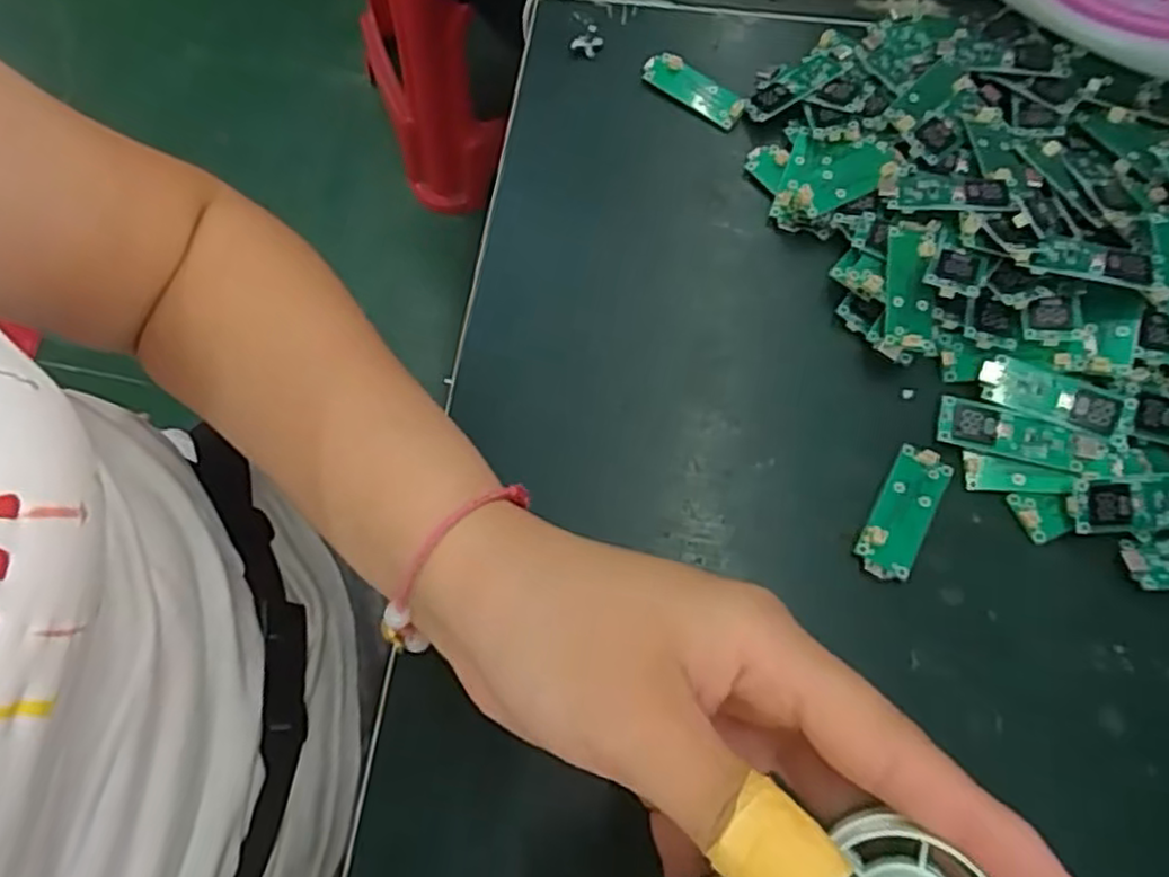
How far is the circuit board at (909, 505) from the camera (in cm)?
28.4
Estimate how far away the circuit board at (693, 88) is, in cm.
36.5
